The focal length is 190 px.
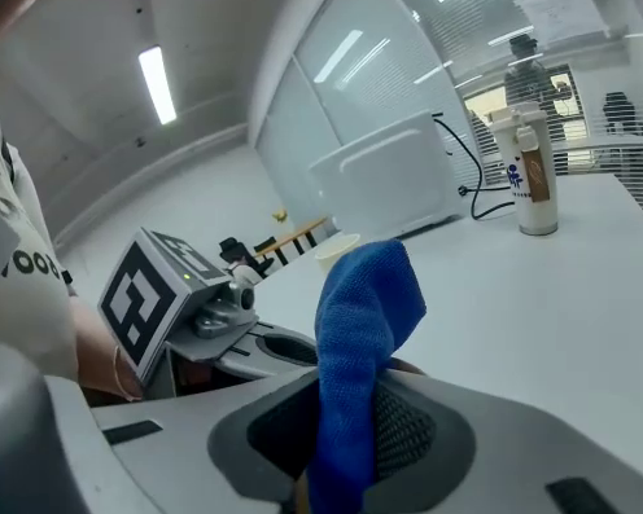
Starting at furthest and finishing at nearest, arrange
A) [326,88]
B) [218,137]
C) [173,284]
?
[218,137] → [326,88] → [173,284]

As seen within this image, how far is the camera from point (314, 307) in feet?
1.195

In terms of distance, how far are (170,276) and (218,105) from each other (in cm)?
386.1

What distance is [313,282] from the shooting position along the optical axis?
486 mm

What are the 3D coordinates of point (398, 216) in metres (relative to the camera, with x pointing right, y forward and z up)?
(0.178, 0.430, 0.096)

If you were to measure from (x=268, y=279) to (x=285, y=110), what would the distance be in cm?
214.3

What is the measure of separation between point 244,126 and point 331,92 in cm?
229.3

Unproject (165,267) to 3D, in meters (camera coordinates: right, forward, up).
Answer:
(-0.096, 0.105, -0.005)

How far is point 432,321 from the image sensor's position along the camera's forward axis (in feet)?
0.622

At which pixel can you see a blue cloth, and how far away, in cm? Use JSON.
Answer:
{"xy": [364, 313], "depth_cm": 8.5}

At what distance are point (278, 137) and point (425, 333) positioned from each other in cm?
294.7

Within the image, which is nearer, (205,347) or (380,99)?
(205,347)

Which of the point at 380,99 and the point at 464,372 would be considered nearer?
the point at 464,372

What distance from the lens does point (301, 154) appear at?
2236mm

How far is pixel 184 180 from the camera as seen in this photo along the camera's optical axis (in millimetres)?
3075

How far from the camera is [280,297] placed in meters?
0.511

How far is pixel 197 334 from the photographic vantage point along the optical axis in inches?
4.35

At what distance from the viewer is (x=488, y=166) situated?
0.781 meters
